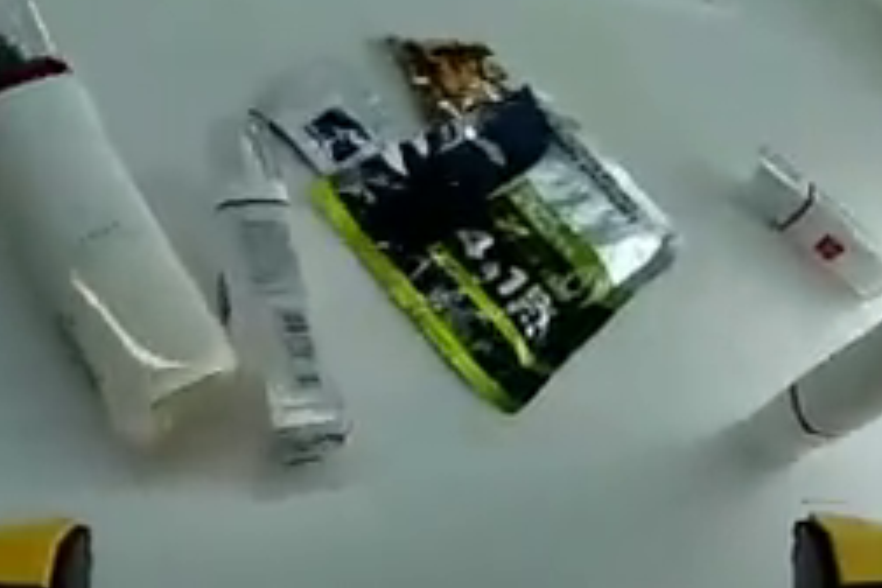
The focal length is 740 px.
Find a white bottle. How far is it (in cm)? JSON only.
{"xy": [99, 257], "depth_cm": 19.6}
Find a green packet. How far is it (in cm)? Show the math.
Location: (512, 239)
Edges: (411, 141), (597, 327)
Apparent span = √((597 - 411)² + (327 - 141)²) = 263 px
True span ≈ 11.4 cm
Distance = focal length · true span / apparent span = 740 · 11.4 / 263 = 32.1 cm
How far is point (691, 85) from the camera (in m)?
0.477
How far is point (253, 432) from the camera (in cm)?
22.1
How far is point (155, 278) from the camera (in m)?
0.199
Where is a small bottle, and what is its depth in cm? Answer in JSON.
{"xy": [799, 211], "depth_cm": 40.5}
